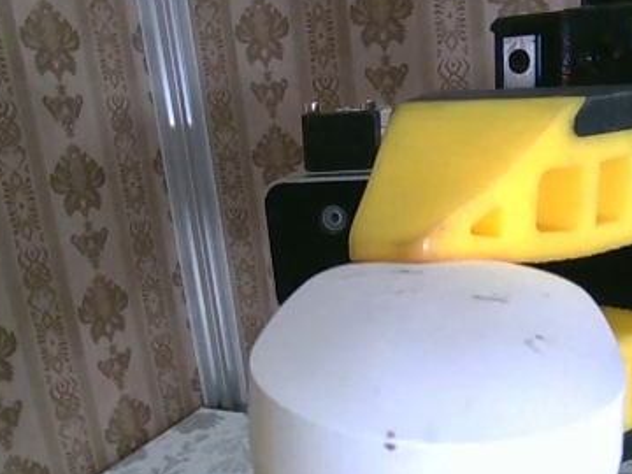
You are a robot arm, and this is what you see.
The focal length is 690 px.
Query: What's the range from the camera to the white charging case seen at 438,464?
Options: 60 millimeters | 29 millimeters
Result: 60 millimeters
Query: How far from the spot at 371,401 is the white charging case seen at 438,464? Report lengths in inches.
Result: 0.3 inches
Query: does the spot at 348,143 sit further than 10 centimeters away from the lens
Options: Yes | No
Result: Yes
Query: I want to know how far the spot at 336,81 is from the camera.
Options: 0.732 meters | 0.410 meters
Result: 0.732 meters
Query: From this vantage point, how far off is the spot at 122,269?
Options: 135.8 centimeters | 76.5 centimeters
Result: 76.5 centimeters
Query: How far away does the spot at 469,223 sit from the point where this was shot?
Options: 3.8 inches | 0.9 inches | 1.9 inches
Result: 3.8 inches
